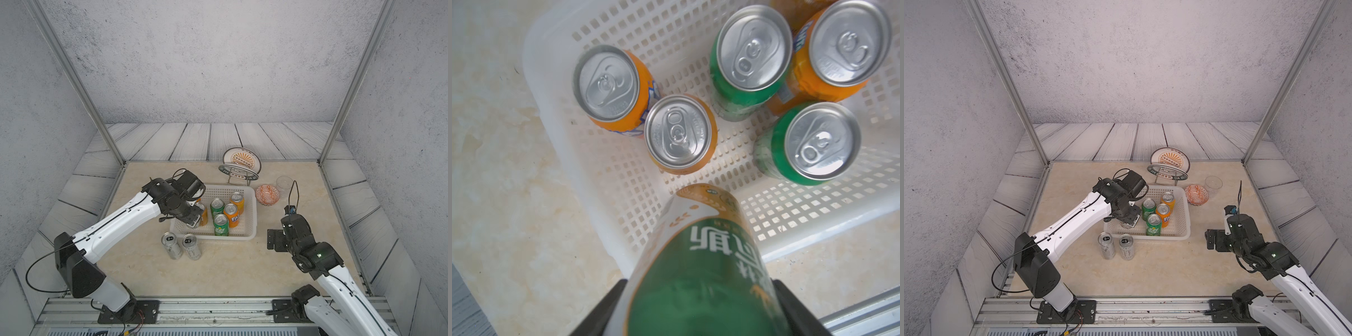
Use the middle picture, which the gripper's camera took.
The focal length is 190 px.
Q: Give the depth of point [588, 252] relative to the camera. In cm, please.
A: Approximately 30.9 cm.
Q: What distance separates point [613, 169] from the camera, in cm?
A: Approximately 21.3 cm.
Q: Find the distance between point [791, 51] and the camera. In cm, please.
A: Approximately 12.8 cm.
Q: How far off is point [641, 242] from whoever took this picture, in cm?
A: Approximately 20.6 cm.
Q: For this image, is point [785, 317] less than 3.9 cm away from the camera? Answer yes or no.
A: No.
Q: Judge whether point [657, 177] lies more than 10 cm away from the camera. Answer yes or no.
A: Yes.
